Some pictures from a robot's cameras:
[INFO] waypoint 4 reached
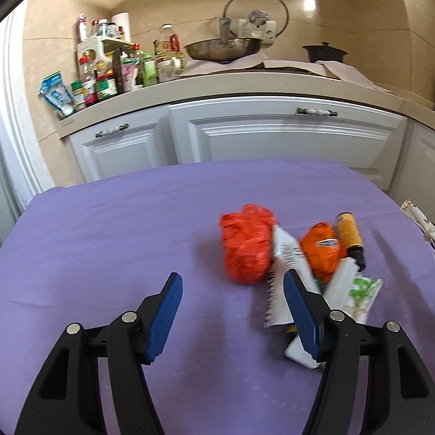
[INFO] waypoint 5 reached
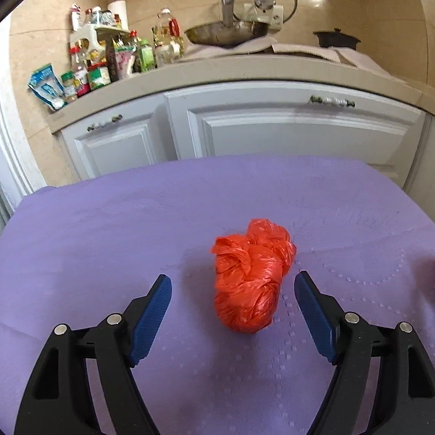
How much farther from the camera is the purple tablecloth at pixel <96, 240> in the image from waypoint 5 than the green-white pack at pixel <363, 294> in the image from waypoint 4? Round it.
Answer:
3in
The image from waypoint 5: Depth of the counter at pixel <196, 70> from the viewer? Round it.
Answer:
14in
